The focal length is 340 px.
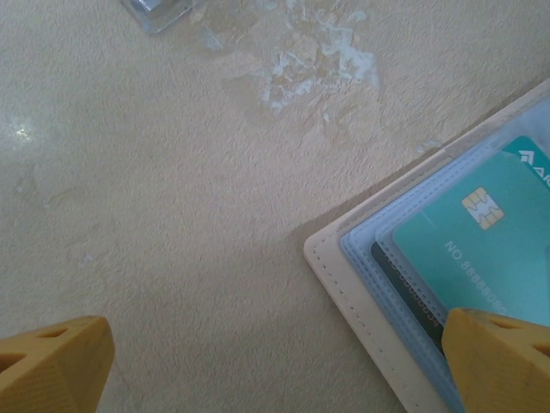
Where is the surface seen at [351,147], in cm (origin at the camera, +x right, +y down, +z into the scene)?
(2.7, -1.9, 11.5)

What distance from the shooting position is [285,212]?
11.3 cm

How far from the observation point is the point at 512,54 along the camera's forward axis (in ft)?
0.381

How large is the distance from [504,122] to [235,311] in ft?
0.364

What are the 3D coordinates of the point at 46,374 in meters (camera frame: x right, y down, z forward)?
(-0.047, 0.036, 0.070)

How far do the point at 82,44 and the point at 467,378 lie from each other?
6.45 inches

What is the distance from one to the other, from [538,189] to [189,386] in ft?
0.408

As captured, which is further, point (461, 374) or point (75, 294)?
point (75, 294)

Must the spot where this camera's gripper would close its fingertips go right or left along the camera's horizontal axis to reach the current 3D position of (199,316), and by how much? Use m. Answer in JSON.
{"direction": "left", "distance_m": 0.024}

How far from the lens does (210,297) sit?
0.363 ft

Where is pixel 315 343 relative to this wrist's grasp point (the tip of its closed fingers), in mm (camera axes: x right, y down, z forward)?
(13, 11, 14)

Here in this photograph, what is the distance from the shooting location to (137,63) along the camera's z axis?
122 millimetres

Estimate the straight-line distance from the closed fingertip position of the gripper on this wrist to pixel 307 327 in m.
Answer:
0.019

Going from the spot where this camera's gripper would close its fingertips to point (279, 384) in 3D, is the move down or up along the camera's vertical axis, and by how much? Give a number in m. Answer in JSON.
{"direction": "down", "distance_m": 0.023}

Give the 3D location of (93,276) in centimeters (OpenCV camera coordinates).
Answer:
(-6.1, 2.5, 11.3)

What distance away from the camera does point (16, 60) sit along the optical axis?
0.407 feet

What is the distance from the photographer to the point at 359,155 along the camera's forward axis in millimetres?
114

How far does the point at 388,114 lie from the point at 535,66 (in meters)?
0.054

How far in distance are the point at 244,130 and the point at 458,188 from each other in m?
0.071

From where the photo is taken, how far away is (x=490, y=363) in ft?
0.247

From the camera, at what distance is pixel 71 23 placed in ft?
0.410

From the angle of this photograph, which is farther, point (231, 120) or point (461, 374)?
point (231, 120)

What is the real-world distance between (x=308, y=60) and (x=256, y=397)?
0.115 metres

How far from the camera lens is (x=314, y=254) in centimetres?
11.0
